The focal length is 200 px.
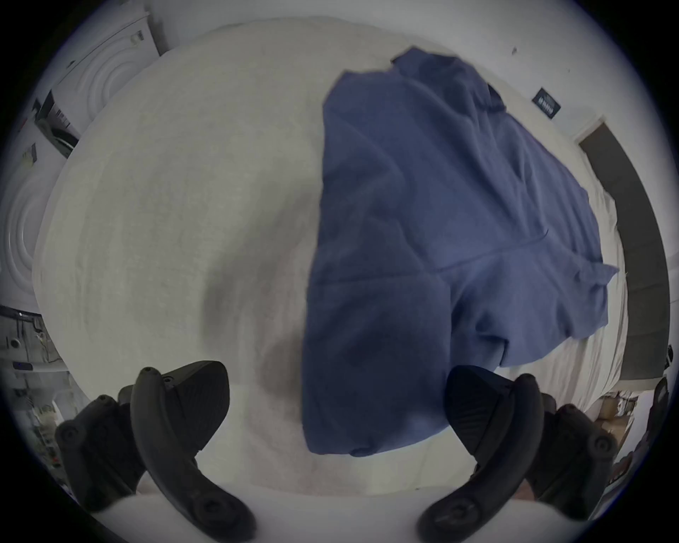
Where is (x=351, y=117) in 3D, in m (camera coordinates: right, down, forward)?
(0.009, -0.118, 0.123)

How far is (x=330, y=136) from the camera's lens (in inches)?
5.03

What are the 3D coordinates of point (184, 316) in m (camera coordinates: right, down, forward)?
(-0.096, 0.027, 0.098)

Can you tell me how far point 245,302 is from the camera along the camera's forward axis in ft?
0.340

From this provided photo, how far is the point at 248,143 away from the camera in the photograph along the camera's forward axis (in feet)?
0.401

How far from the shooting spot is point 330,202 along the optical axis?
0.375ft

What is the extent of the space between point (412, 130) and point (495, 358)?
174 millimetres

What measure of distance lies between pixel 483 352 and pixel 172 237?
8.65 inches

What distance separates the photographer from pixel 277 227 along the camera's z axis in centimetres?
11.3

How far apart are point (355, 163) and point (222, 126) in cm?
12.7

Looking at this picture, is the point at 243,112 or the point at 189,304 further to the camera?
the point at 243,112

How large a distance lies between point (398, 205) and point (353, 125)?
7.5cm

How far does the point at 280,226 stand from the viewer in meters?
0.113

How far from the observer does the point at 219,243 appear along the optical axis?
108mm

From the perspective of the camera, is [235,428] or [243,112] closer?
[235,428]

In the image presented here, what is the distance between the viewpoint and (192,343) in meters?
0.096

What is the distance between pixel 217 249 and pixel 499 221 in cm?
19.5

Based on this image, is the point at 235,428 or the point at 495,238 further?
the point at 495,238

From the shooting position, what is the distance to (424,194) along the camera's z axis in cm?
11.1

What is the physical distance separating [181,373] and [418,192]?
5.93 inches

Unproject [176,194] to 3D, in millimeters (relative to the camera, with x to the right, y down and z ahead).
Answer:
(-122, -59, 110)
